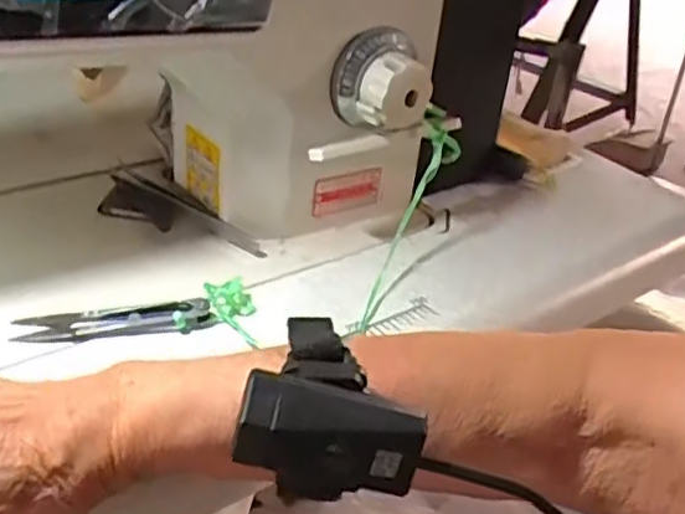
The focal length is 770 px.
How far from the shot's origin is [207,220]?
1.627 feet

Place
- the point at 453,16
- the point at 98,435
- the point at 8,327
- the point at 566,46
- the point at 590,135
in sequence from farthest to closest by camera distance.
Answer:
the point at 590,135, the point at 566,46, the point at 453,16, the point at 8,327, the point at 98,435

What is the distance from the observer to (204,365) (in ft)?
1.08

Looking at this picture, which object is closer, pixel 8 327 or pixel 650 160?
pixel 8 327

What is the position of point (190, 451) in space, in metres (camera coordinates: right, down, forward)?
(-0.060, 0.077, 0.311)

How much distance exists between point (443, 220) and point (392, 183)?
4.4cm

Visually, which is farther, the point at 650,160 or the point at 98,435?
the point at 650,160

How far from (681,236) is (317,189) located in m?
0.28

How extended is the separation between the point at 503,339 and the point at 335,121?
0.20 meters

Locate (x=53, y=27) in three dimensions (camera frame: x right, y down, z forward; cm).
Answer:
(-13.2, -10.5, 36.1)

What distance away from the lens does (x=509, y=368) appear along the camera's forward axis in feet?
1.06

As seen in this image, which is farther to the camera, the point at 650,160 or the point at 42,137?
the point at 650,160

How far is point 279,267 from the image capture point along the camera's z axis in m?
0.48

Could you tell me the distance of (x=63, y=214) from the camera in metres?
0.51

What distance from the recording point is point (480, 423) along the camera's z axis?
0.32 m

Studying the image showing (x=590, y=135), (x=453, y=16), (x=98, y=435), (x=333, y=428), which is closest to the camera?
(x=333, y=428)

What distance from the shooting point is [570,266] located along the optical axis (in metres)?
0.52

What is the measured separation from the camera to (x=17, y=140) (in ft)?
1.87

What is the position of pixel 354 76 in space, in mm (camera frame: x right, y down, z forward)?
(7, -107, 459)

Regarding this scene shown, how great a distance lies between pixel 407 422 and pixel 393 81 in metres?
0.23

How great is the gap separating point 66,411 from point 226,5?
0.21 m

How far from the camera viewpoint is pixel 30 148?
1.859 ft

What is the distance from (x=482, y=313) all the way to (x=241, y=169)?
0.17m
